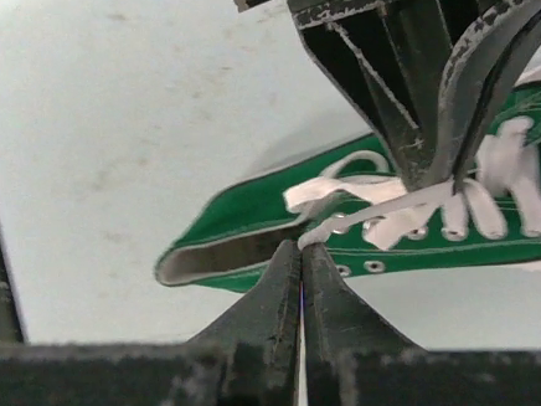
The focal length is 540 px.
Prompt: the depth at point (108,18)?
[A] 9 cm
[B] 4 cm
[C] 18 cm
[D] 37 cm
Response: [D]

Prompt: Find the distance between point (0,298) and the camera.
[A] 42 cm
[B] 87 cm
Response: [A]

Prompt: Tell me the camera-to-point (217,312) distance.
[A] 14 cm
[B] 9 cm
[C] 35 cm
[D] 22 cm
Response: [C]

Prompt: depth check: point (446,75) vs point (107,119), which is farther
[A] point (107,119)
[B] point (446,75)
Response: [A]

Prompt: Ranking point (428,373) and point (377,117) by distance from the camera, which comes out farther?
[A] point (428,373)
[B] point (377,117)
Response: [B]

